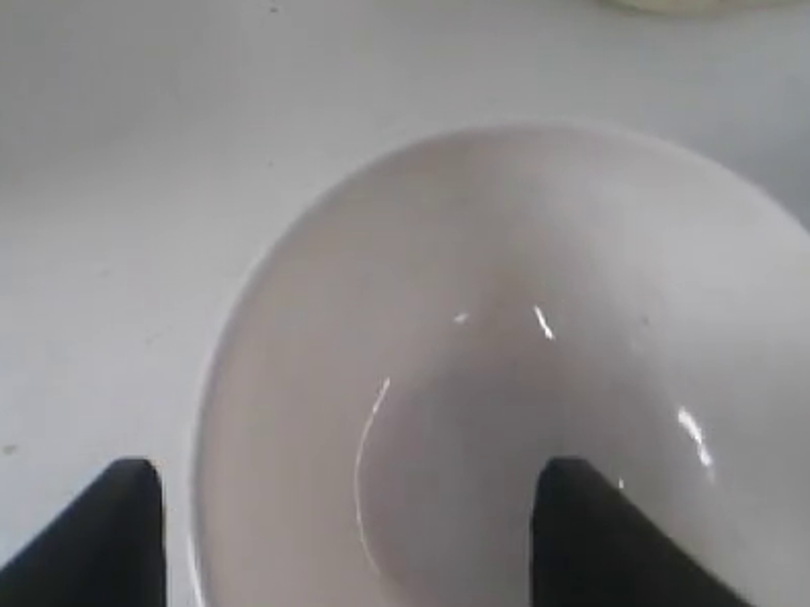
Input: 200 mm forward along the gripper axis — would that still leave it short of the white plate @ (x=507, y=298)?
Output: nope
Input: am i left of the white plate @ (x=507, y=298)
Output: yep
